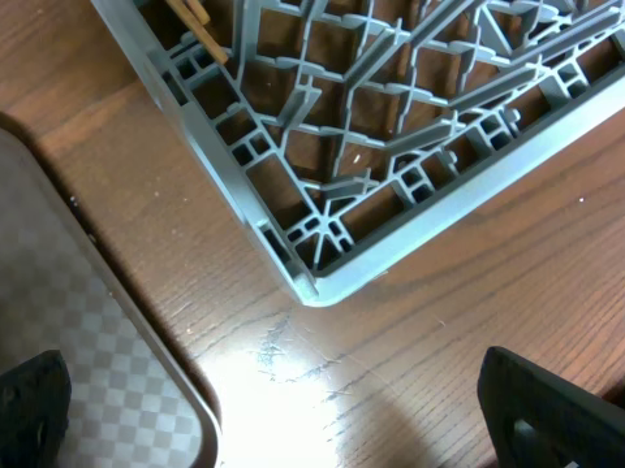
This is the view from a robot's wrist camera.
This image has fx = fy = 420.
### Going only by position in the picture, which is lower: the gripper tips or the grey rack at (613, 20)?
the gripper tips

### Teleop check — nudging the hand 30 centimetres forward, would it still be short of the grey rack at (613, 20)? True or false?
false

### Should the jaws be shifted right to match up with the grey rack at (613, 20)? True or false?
true

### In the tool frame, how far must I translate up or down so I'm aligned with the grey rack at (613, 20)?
8.3 centimetres up

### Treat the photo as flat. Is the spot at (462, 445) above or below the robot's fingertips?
below

